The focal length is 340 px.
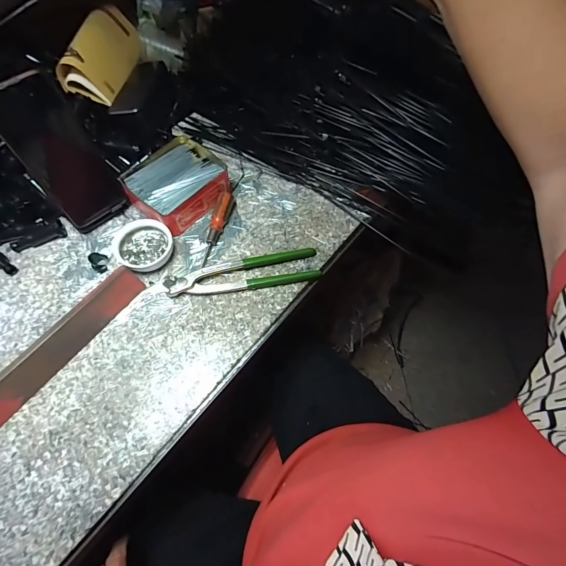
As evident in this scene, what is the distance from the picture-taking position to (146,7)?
1.946 ft

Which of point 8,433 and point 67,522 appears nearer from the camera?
point 67,522

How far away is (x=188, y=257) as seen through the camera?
464 millimetres

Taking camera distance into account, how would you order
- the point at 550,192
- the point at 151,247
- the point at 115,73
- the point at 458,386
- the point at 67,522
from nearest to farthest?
1. the point at 550,192
2. the point at 67,522
3. the point at 151,247
4. the point at 115,73
5. the point at 458,386

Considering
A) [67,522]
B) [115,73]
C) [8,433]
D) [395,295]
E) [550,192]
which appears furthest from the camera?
[395,295]

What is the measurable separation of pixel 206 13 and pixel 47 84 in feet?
0.941

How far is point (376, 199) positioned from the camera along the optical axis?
20.91 inches

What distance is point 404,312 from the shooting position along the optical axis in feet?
4.184

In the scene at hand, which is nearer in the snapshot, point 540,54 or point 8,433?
point 540,54

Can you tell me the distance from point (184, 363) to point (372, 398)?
12.28 inches

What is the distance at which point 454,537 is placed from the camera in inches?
7.64

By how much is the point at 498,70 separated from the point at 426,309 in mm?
1062

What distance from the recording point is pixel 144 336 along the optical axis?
0.416 m

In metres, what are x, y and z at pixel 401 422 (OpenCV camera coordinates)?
(0.178, 0.211, 0.516)

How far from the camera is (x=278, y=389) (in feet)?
1.925

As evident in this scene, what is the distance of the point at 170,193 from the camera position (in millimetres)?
471

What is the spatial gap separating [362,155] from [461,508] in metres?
0.460

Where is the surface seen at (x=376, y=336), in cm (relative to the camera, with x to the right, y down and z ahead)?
(34.8, 20.0, 126.7)

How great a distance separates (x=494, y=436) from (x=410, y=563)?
9.6cm

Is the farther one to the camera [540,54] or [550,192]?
[550,192]

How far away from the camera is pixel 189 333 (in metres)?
0.418

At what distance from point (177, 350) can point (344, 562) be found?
0.871 ft

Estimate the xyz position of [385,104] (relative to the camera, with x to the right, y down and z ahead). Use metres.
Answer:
(0.155, -0.268, 0.513)
